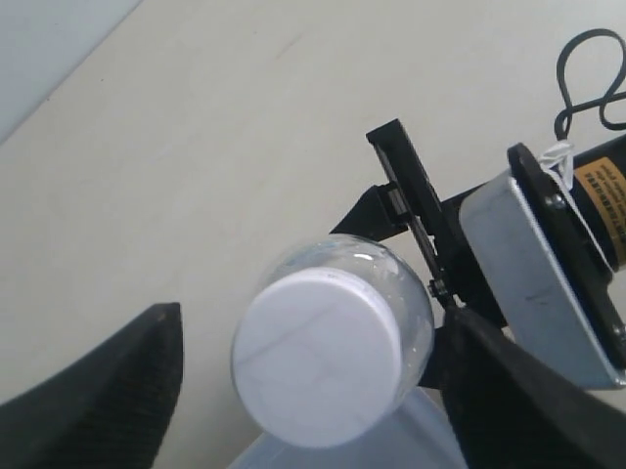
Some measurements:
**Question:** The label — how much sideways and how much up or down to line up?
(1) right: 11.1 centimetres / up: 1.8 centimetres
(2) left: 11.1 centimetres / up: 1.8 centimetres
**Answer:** (1) right: 11.1 centimetres / up: 1.8 centimetres

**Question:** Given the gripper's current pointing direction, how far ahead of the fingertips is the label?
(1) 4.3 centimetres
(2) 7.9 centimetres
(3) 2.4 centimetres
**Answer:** (2) 7.9 centimetres

